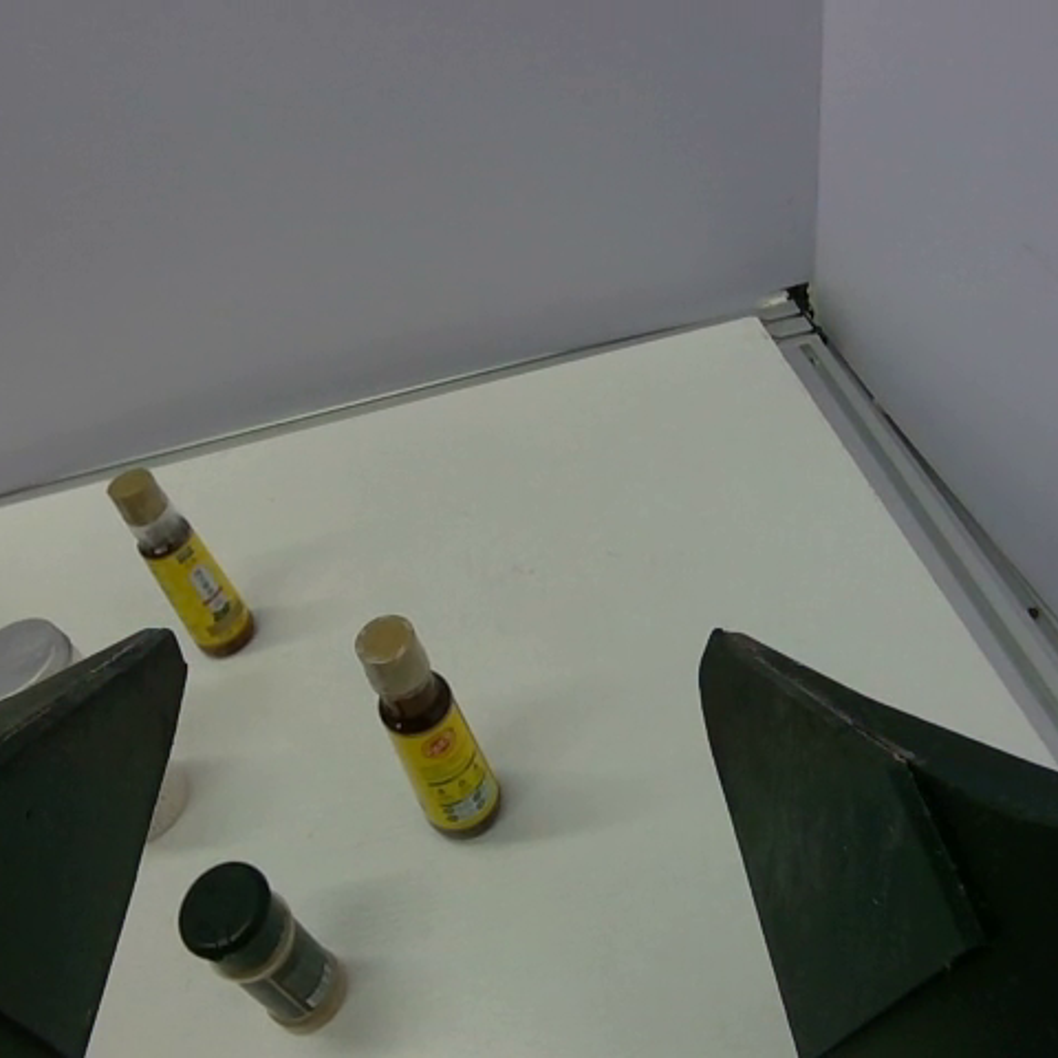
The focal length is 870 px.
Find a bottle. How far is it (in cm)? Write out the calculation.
Position in the image: (446, 765)
Opposite edges: (394, 743), (459, 710)
Apparent span = sqrt((459 - 394)^2 + (743 - 710)^2) = 73 px
True span ≈ 3.4 cm
Distance = focal length * true span / apparent span = 870 * 3.4 / 73 = 40.5 cm
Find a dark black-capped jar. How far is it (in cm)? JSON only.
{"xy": [239, 926], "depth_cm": 35.4}
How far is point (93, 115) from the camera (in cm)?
63.9
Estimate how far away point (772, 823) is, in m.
0.115
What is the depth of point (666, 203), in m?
0.712
